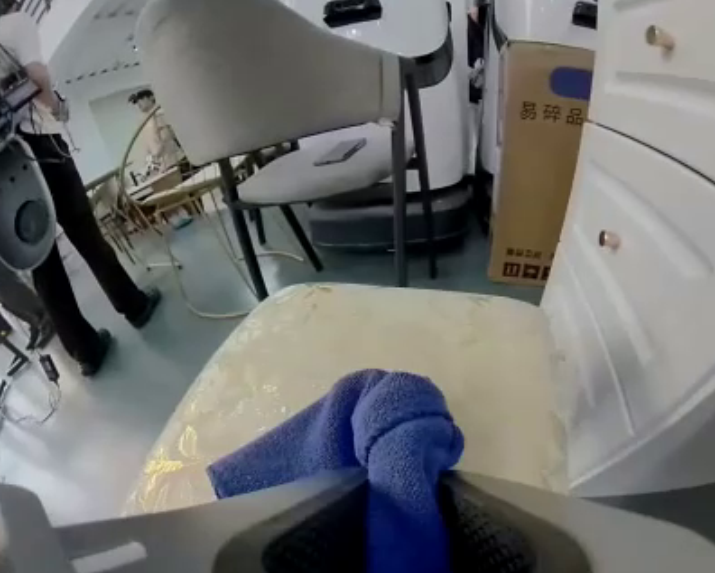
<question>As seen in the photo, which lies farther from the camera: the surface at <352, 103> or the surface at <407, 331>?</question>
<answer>the surface at <352, 103></answer>
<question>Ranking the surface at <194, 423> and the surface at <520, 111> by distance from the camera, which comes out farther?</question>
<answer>the surface at <520, 111></answer>
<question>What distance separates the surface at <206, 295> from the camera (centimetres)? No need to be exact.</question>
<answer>120 centimetres</answer>
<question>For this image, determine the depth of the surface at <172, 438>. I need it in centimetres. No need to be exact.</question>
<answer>14 centimetres</answer>
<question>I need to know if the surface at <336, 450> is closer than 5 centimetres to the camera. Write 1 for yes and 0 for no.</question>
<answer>0</answer>
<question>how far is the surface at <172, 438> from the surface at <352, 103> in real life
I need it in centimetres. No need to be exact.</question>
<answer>46 centimetres</answer>
